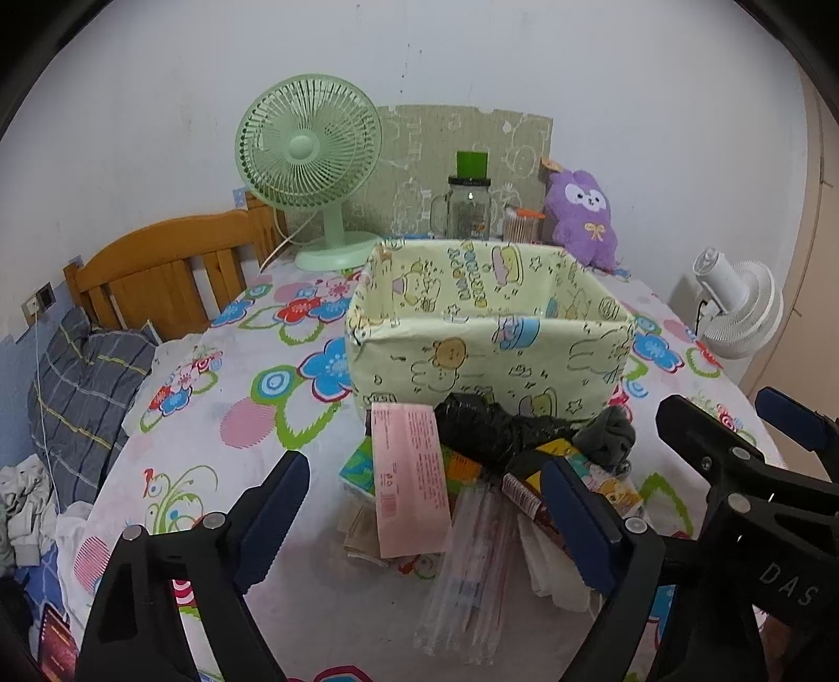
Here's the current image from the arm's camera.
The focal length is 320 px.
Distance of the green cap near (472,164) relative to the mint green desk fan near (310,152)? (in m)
0.26 meters
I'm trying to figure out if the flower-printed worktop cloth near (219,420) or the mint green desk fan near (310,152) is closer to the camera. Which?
the flower-printed worktop cloth
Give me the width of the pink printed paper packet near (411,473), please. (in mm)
40 millimeters
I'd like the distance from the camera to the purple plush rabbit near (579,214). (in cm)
50 centimeters
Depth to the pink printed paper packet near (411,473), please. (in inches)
7 inches
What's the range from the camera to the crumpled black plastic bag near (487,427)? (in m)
0.20 meters
